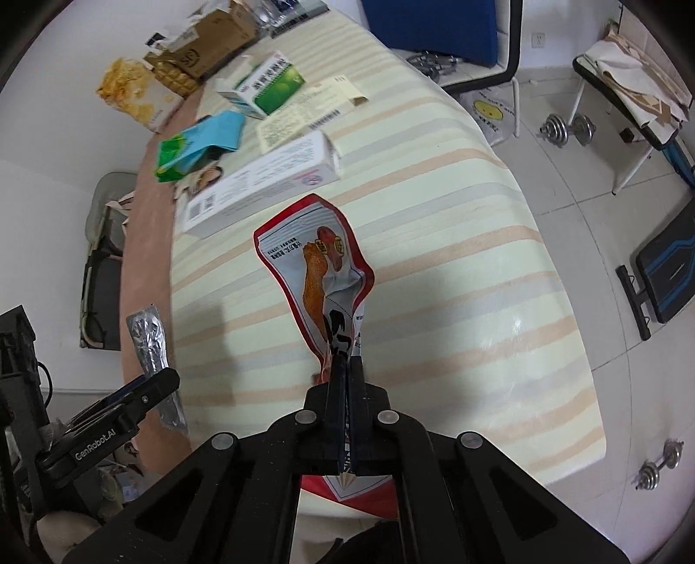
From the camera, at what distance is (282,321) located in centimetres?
24.1

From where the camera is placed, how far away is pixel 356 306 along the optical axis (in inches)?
4.52

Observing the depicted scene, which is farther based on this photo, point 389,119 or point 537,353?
point 389,119

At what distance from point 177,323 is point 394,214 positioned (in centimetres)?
30.6

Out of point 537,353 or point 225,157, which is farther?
point 225,157

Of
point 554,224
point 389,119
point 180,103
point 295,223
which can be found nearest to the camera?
point 295,223

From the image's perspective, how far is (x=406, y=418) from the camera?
0.076m

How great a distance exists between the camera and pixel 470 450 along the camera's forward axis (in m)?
0.060

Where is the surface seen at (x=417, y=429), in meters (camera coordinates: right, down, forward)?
(0.022, 0.040, 0.070)

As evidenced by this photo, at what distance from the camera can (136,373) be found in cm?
36.2

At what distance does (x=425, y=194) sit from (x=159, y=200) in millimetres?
498

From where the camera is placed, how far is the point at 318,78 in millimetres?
287

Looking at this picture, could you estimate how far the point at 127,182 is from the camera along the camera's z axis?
0.877 metres

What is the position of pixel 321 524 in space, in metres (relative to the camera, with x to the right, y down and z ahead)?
(-0.023, 0.226, 0.193)

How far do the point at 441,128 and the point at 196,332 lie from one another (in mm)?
352

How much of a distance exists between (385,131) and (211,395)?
342mm

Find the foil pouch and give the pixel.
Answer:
(150, 343)

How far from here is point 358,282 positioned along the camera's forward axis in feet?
0.376
